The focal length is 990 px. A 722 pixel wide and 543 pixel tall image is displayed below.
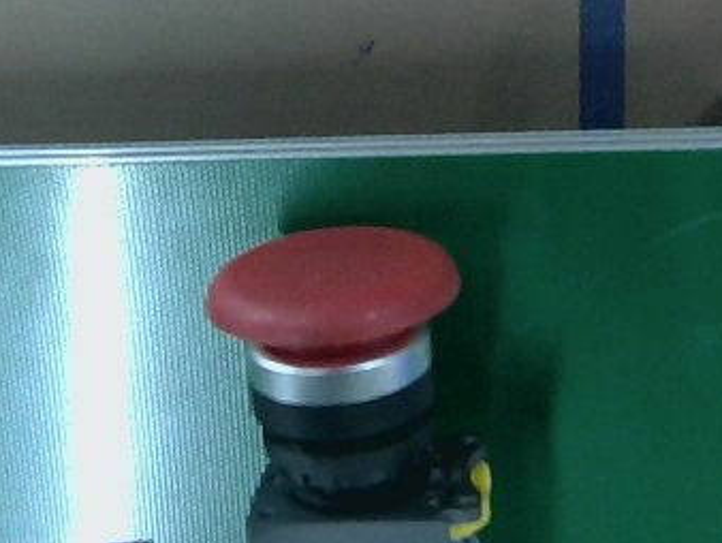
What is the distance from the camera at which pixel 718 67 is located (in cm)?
22.2

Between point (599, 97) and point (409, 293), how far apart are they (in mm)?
102

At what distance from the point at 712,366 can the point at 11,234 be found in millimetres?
128

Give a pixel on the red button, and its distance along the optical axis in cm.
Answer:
[334,293], 14.9 cm

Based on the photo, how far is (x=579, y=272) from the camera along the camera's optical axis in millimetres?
170

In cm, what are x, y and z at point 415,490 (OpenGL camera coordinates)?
(0.9, -3.4, -15.8)

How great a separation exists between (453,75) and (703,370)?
0.315 feet

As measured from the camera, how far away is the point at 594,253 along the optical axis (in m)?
0.17

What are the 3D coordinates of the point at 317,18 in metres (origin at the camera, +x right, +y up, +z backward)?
(-0.011, 0.061, -0.234)

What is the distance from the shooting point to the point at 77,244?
18.2cm

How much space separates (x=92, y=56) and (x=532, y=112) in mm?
110

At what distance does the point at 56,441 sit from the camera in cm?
19.3

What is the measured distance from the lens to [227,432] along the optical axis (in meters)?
0.19

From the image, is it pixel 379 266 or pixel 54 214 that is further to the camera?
pixel 54 214

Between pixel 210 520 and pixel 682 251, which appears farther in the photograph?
pixel 210 520

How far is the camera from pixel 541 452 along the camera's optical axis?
0.586 ft

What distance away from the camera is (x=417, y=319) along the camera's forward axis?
0.15 metres

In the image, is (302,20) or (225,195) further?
(302,20)
